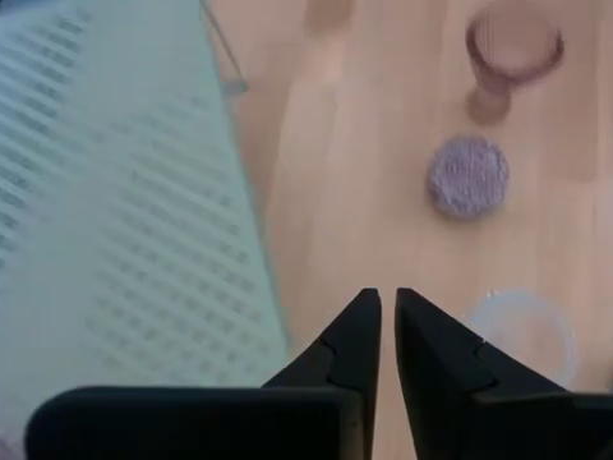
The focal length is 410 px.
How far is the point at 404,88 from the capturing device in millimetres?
388

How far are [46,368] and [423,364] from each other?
236 millimetres

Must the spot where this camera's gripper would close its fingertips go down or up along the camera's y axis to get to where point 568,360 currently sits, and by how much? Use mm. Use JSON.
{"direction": "down", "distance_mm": 85}

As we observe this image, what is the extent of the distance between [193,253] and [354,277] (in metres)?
0.158

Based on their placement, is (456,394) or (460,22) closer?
(456,394)

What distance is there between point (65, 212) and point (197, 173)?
83 millimetres

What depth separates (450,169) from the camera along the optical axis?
0.323m

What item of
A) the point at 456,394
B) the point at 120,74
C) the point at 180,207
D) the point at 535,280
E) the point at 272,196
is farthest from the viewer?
the point at 272,196

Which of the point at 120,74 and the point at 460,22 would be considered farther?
the point at 460,22

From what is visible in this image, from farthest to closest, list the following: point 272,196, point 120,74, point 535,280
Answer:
point 272,196
point 535,280
point 120,74

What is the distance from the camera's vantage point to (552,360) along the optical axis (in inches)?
12.24

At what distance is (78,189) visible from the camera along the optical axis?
0.857 ft

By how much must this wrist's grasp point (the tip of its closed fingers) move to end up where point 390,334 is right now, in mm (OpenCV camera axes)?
(49, 67, 231)

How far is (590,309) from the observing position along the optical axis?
314 mm

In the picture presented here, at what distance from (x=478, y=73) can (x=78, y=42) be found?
0.280 metres

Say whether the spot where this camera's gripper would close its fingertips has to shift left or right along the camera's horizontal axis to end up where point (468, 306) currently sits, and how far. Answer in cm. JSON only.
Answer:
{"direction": "right", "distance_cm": 11.4}

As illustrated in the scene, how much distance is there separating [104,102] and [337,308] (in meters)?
0.226

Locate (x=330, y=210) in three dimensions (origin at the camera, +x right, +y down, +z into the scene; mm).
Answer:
(22, -18, 373)

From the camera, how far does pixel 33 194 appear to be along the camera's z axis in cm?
26.5

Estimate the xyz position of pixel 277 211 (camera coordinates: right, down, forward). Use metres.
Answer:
(-0.025, -0.017, 0.381)

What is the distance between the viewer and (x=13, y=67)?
0.942 feet

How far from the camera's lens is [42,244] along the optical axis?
0.256 meters

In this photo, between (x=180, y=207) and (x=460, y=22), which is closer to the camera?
(x=180, y=207)

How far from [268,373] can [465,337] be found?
160 mm

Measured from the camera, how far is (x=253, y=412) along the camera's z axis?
3.5cm

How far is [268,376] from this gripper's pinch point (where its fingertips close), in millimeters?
127

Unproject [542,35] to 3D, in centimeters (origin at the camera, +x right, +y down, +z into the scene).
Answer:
(16.9, -14.0, 28.1)
